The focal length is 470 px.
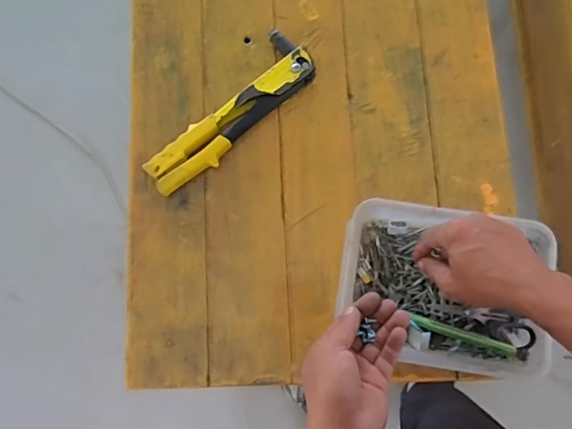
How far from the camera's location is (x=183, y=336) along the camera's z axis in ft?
1.817

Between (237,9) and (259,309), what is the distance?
39.5 centimetres

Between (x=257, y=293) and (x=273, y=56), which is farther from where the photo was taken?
(x=273, y=56)

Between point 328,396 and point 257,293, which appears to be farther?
point 257,293

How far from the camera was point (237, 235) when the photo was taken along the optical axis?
57.5cm

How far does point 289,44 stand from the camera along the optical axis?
1.978ft

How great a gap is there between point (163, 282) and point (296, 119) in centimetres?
26.3

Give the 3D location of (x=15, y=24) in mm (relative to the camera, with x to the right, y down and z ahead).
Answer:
(-791, -556, 1370)

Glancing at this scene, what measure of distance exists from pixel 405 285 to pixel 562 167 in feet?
1.060

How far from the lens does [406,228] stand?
550 millimetres

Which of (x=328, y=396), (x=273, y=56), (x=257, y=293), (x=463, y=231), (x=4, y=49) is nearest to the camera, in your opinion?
(x=328, y=396)

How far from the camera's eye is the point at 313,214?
22.95 inches

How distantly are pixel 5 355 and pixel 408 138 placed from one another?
5.233ft

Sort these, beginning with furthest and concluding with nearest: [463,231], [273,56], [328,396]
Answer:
[273,56] > [463,231] > [328,396]

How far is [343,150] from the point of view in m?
0.594

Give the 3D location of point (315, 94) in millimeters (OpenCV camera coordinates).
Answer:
(38, -155, 606)

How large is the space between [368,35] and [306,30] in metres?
0.081

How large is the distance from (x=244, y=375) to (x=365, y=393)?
171 mm

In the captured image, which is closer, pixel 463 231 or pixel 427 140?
pixel 463 231

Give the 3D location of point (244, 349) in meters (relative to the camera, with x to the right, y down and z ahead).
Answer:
(-0.049, 0.159, 0.551)

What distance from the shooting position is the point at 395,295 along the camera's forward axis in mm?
540

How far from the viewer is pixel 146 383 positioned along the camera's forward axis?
21.30 inches

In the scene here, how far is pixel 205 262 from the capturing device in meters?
0.568
